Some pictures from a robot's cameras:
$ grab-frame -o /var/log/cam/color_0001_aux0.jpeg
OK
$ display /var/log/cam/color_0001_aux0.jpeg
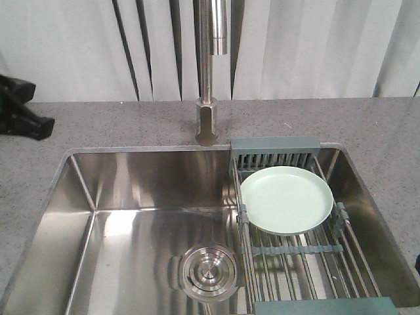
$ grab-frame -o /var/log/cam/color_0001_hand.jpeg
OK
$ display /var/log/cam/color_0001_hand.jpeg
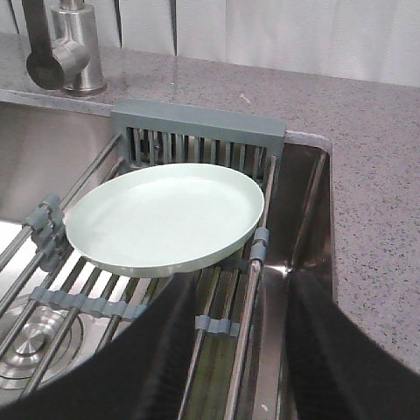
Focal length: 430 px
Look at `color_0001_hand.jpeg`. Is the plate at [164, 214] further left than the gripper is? Yes
